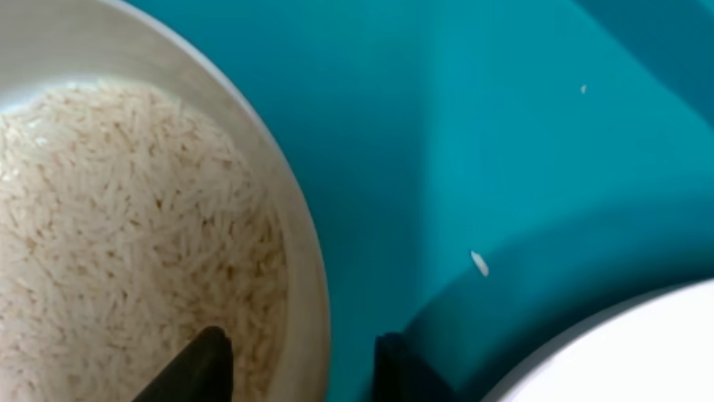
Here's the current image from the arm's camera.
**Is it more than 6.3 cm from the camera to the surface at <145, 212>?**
yes

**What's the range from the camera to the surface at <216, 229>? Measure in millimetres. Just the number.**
116

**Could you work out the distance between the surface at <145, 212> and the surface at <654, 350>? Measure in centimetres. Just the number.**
12.4

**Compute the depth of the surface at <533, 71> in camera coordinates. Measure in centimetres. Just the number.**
12.8

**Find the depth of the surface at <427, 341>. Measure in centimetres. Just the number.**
13.5

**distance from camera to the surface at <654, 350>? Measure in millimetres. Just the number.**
129

